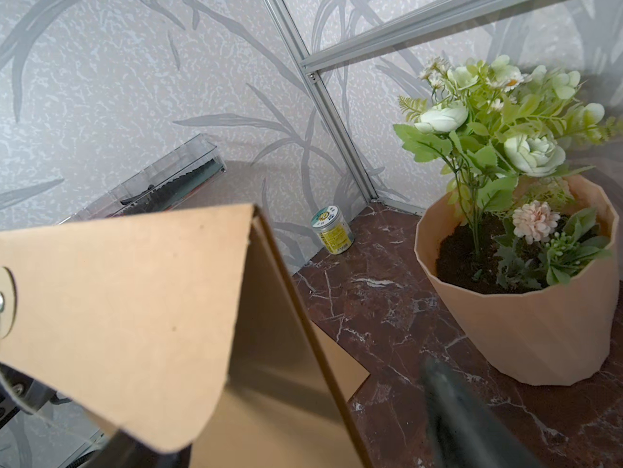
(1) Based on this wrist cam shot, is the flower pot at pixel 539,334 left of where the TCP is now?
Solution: no
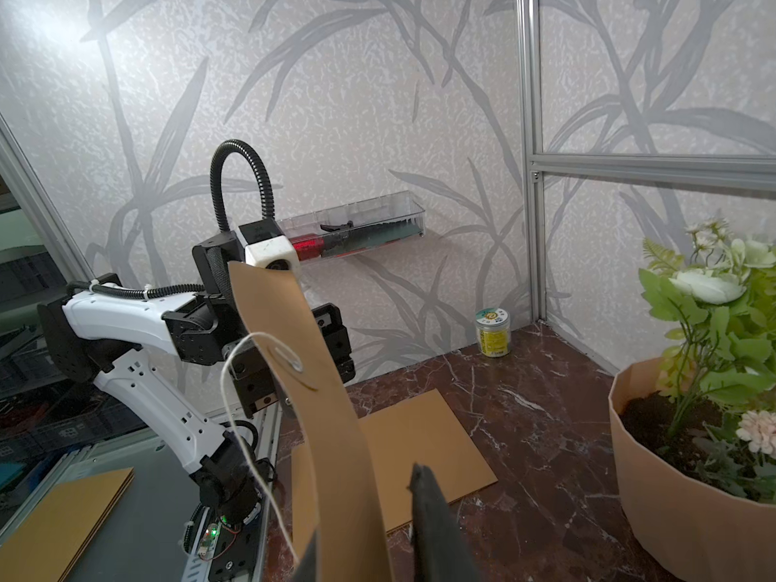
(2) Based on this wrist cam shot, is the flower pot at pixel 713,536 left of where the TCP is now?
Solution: no
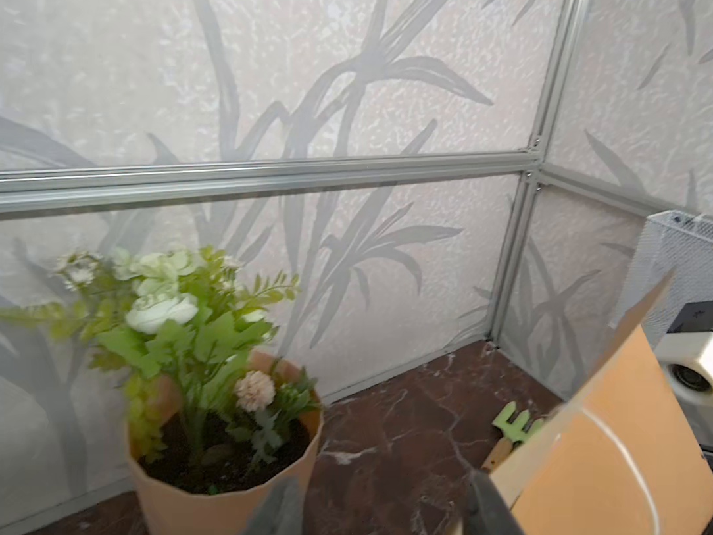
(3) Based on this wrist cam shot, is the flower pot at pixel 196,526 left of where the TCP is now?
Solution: yes
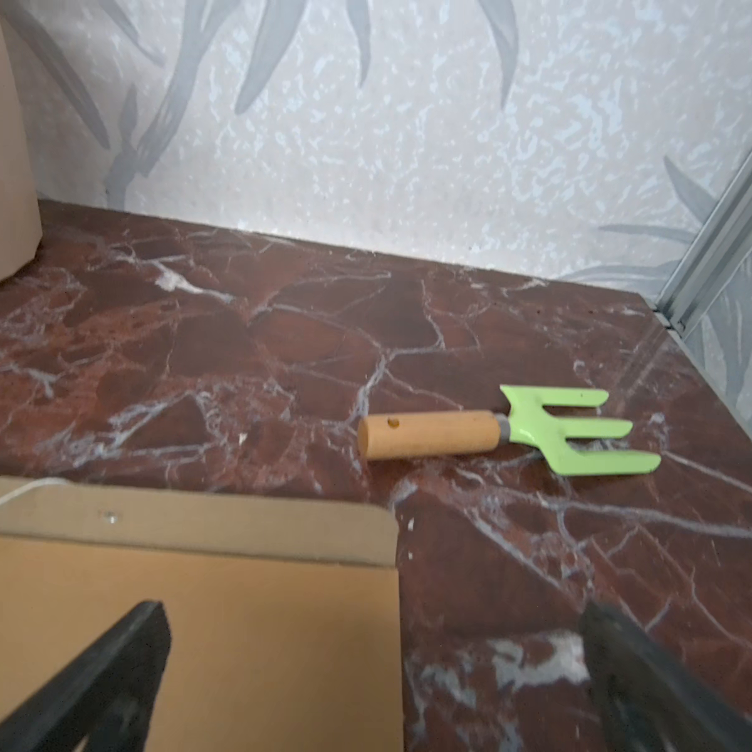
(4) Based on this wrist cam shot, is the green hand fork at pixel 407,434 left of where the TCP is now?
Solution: no
